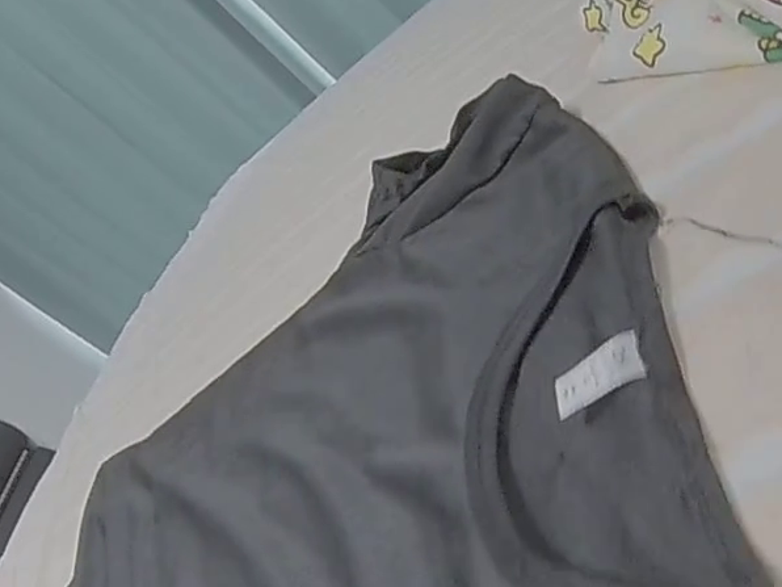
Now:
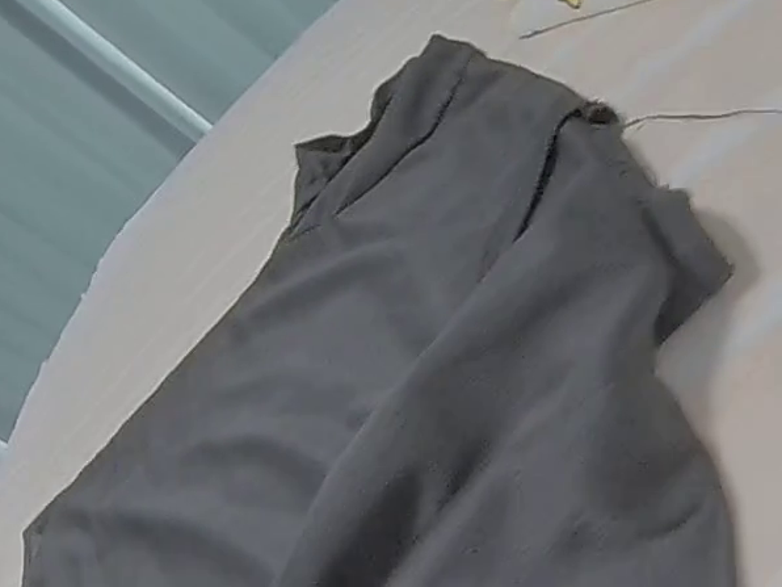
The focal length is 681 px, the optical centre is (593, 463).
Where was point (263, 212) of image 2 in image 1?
[349, 205]
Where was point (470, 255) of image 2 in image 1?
[495, 332]
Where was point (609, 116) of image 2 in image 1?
[645, 210]
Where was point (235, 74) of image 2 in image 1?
[362, 31]
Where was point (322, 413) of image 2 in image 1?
[347, 454]
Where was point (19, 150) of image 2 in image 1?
[145, 81]
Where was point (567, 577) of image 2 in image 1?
out of view
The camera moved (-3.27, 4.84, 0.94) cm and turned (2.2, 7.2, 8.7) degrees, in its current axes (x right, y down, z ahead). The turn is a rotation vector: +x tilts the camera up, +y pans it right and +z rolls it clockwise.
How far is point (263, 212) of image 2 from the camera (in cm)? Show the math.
In image 1: (349, 205)
Lens distortion: too large to triangulate
Depth by eye ≈ 52.2 cm
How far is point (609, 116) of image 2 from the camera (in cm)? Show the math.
In image 1: (645, 210)
Lens distortion: too large to triangulate
Depth by eye ≈ 25.0 cm
